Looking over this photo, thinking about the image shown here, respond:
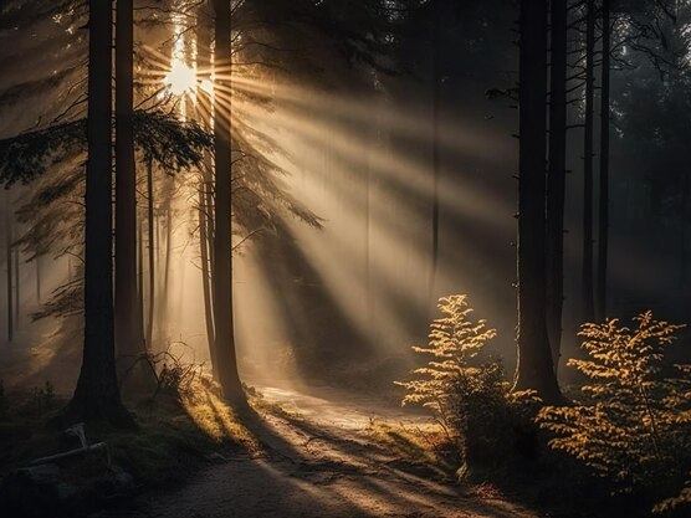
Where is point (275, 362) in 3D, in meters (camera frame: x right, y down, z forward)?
(-3.25, 4.78, 30.30)

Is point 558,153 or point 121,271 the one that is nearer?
point 121,271

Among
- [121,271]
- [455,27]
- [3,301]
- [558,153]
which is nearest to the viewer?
[121,271]

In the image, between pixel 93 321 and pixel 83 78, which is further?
pixel 83 78

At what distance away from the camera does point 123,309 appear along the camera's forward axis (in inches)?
586

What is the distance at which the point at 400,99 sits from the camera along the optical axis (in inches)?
1401

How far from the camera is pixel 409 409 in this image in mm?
19872

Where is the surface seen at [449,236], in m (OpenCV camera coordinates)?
(5.82, -1.26, 36.65)

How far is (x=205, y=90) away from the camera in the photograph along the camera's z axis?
1766 centimetres

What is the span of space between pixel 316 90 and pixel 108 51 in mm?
7968

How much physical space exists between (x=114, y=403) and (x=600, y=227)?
19665mm

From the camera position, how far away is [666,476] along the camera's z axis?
7212 millimetres

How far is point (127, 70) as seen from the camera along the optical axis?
44.6 feet

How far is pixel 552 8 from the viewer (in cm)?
1536

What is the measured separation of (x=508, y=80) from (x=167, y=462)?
27691 millimetres

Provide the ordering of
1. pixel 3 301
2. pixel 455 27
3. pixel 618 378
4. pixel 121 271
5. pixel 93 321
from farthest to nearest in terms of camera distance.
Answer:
pixel 3 301, pixel 455 27, pixel 121 271, pixel 93 321, pixel 618 378

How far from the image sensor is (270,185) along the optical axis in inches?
777

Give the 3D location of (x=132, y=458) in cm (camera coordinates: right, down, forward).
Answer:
(-323, 303, 990)

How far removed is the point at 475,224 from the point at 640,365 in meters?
28.2

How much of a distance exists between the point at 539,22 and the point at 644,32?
356 centimetres

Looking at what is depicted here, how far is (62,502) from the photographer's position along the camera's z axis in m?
8.33

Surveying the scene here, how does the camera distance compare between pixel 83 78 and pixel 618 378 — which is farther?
pixel 83 78

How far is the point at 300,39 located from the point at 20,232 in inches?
1606
